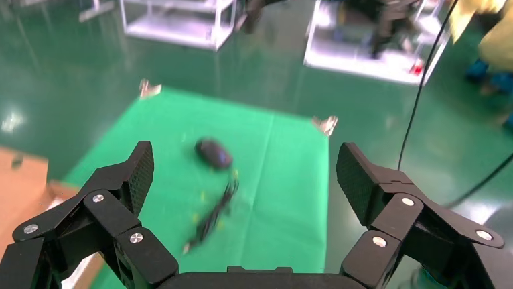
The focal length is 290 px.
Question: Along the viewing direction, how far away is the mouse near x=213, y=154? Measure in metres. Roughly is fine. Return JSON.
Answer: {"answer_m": 0.69}

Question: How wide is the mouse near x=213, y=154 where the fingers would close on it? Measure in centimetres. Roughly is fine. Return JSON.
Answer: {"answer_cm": 5}

